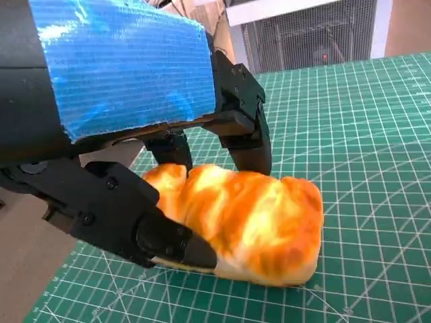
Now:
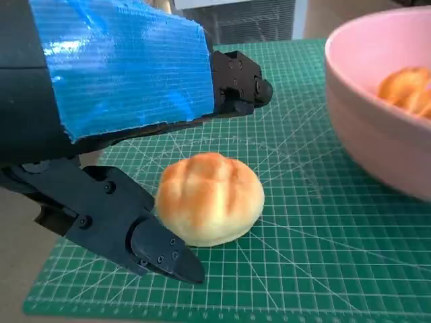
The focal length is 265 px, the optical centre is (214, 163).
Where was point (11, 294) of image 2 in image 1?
out of view
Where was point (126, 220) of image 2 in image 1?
on the gripper
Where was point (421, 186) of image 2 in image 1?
out of view
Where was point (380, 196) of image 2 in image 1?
out of view
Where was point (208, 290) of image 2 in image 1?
out of view
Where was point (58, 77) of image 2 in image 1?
on the gripper
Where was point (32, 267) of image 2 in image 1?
out of view
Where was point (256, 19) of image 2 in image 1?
[325, 28]
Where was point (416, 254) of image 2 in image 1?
out of view
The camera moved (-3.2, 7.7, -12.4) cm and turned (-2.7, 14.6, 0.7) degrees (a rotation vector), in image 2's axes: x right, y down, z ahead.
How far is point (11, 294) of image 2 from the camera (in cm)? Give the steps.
In image 1: out of view, so can't triangulate
Estimated depth ≈ 18.2 cm
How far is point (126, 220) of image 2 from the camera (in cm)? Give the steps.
In image 1: it moves with the camera, so can't triangulate
Estimated depth ≈ 8.6 cm
